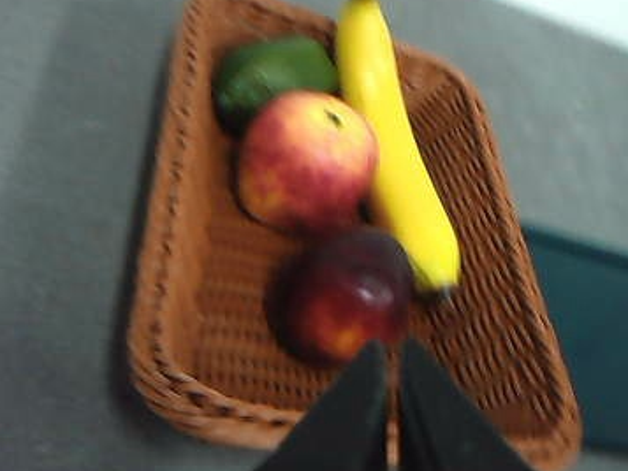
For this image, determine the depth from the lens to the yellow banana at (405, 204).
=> Maybe 42.5cm.
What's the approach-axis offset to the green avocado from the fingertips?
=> That'd be 32.0cm.
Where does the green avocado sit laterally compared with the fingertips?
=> That's 7.5cm left.
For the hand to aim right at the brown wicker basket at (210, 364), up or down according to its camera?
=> Shift down.
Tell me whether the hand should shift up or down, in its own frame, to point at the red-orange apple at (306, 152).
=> You'd move down.
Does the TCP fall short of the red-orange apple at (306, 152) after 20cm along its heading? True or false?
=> True
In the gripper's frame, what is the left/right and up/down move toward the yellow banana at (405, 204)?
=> Go 0.6cm right and 9.5cm down.
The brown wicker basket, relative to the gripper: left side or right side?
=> That's left.
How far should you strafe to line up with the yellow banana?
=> 0.6cm right, more or less.
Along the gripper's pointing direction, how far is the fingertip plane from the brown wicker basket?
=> 19.2cm ahead.
